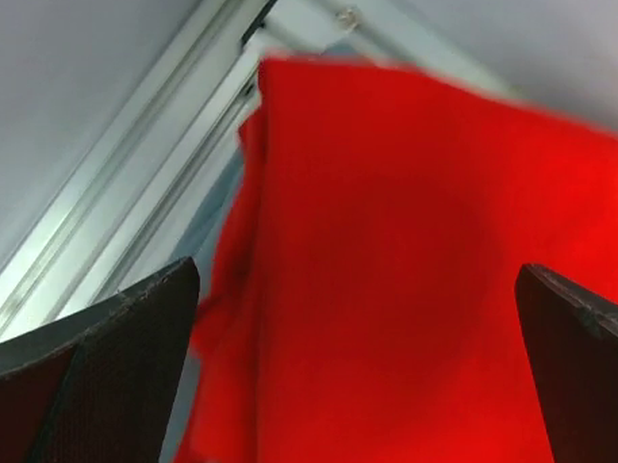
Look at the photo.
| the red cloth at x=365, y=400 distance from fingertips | 4.8 centimetres. |
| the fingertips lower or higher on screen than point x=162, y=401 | Higher. |
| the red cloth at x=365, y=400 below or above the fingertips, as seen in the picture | Below. |
